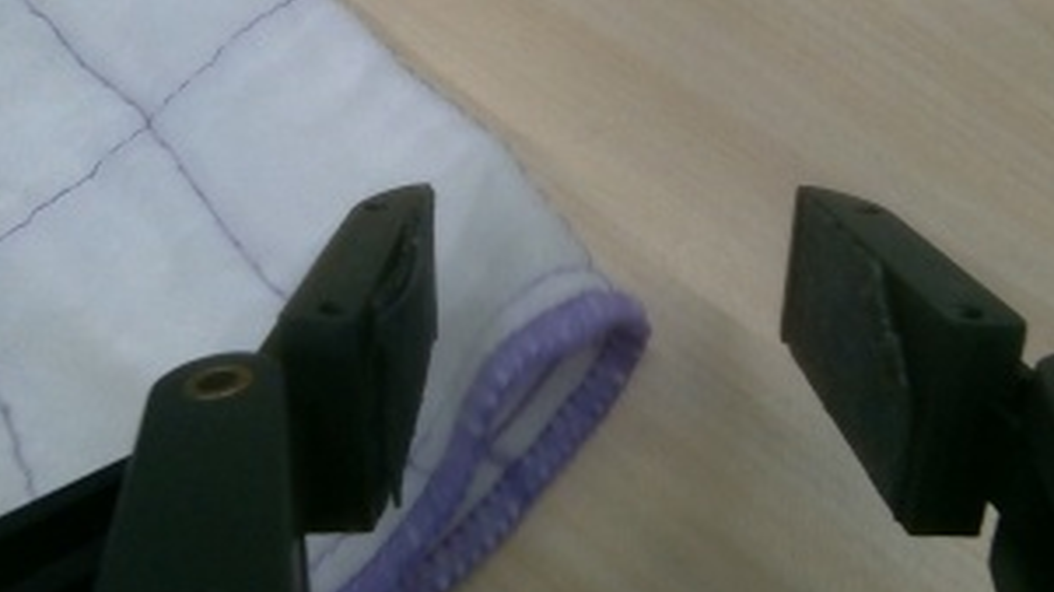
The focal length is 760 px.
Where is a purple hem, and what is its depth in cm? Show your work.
Pixel: (432, 551)
Edges: (455, 432), (534, 496)
Span in pixels = √((534 - 455)² + (496 - 432)²) = 102 px
True span ≈ 1.7 cm
Distance from the camera = focal length · true span / span in pixels = 760 · 1.7 / 102 = 12.7 cm
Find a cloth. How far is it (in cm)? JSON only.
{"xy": [106, 110], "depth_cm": 15.5}
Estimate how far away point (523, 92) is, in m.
0.150
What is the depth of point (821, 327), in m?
0.088
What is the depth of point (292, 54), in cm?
15.6
